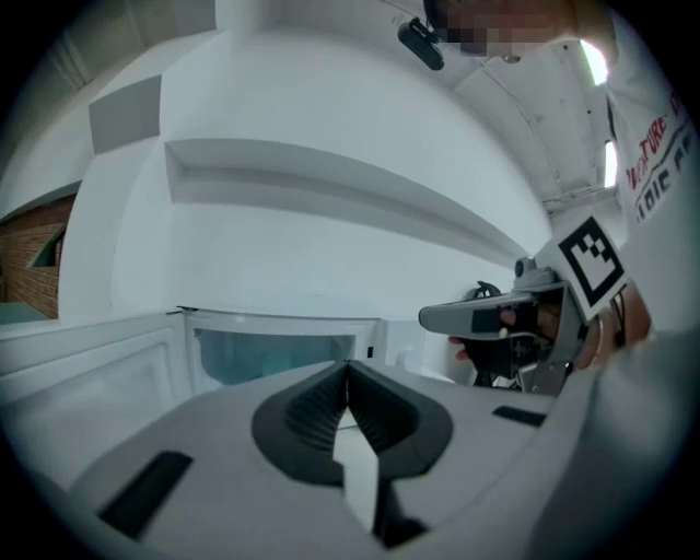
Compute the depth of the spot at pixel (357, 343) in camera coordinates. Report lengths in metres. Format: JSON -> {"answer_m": 0.291}
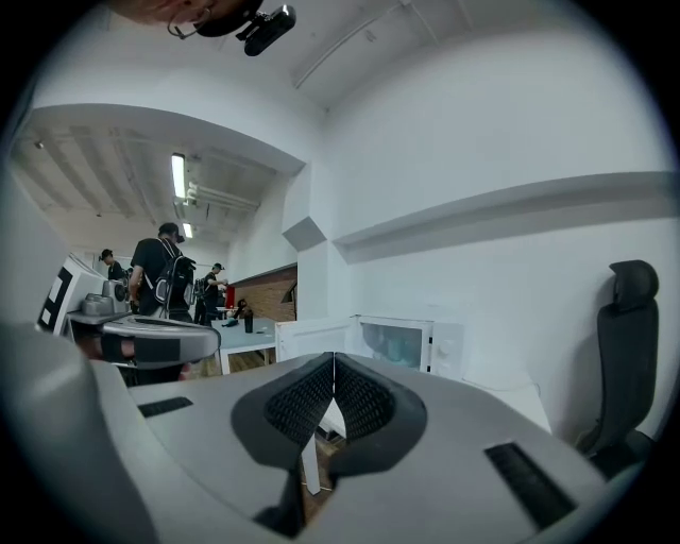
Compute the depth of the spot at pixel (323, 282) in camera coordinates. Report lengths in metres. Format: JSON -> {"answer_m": 1.033}
